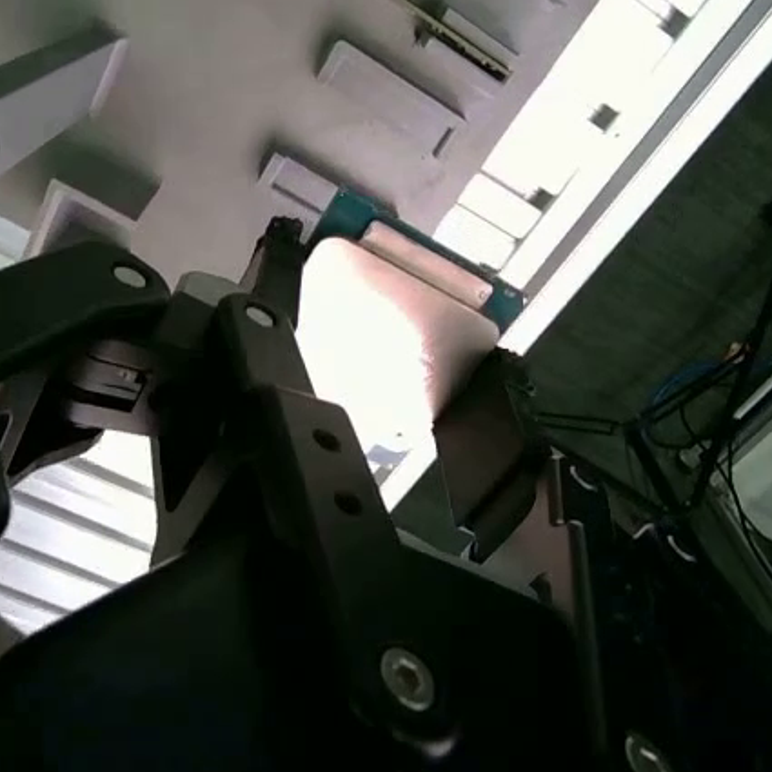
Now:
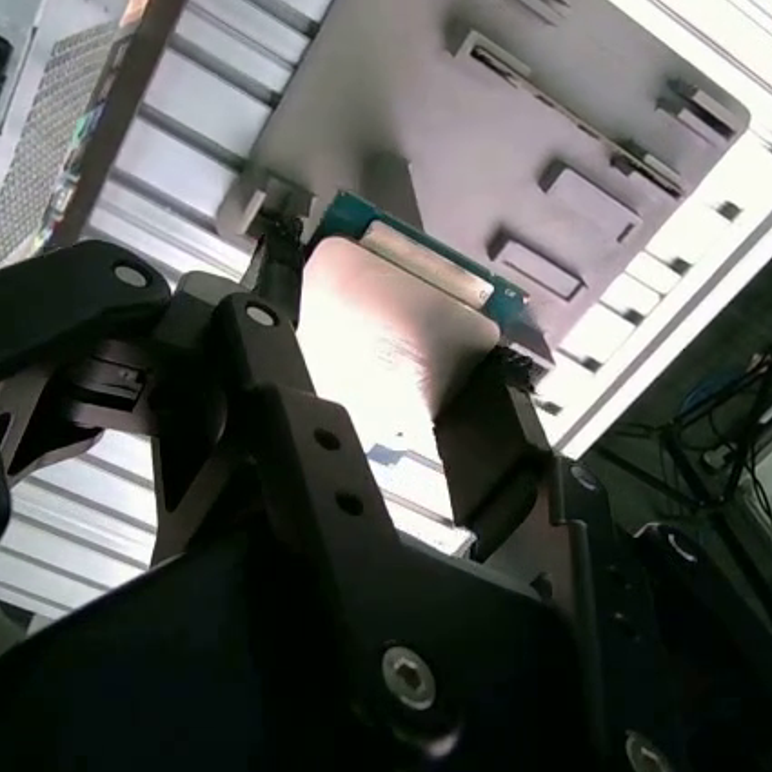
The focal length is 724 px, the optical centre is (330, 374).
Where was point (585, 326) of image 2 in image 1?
hidden
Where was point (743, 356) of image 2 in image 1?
[722, 346]
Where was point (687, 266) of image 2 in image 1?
[550, 197]
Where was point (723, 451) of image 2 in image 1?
[698, 449]
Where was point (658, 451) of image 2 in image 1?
[624, 449]
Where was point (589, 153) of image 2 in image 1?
[383, 22]
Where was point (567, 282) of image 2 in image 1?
hidden
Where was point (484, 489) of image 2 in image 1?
on the gripper
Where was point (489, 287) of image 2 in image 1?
moved
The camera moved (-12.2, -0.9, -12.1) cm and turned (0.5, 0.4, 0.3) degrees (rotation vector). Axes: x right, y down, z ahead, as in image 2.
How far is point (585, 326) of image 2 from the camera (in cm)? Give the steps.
Same point in image 1: hidden, so can't triangulate
Depth by eye ≈ 45.1 cm
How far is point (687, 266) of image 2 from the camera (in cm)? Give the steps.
Same point in image 1: (550, 197)
Lens distortion: small
Without the rotation = (550, 197) rotated by (-0.5, -0.4, -0.3) degrees = (543, 203)
Shift in x = 543 - 687 = -144 px
Pixels from centre = 543 - 330 = 213 px
Depth = (focal length × move right - pixels from centre × move ahead) / shift = (724 × (-12.2) - 213 × (-12.1)) / (-144) = (-8832.8 - (-2577.3)) / (-144) = -6255.5 / (-144) = 43.4 cm
